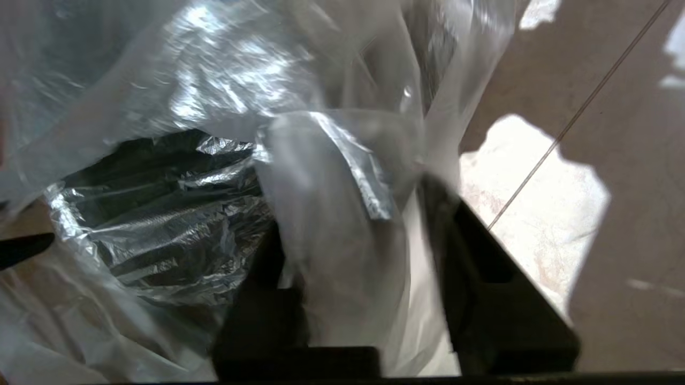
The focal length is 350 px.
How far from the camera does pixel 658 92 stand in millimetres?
252

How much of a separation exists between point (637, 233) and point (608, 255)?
3.1 centimetres

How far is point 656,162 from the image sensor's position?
27.0 centimetres

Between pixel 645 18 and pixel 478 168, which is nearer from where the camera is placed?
pixel 645 18

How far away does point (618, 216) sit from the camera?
0.299 metres

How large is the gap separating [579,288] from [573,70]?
0.701 ft

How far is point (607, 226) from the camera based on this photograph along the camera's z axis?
30.7cm

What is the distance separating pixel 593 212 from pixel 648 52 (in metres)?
0.134

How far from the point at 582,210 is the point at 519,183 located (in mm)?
58

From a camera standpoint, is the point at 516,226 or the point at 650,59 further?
the point at 516,226

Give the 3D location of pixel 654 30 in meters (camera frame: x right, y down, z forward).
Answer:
(0.218, -0.114, 0.239)

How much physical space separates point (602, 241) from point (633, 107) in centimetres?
12.3

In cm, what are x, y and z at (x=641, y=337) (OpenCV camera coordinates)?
(29.1, 14.1, 33.3)

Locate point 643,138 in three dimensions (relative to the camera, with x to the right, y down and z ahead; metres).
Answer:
(0.235, -0.043, 0.268)

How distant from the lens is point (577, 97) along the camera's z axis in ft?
0.909

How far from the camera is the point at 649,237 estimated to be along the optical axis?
29.4cm

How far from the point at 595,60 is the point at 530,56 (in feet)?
0.150

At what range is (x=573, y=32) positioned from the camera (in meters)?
0.262

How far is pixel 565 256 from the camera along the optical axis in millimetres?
337

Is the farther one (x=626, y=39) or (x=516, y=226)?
(x=516, y=226)

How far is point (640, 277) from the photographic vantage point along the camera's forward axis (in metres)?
0.311
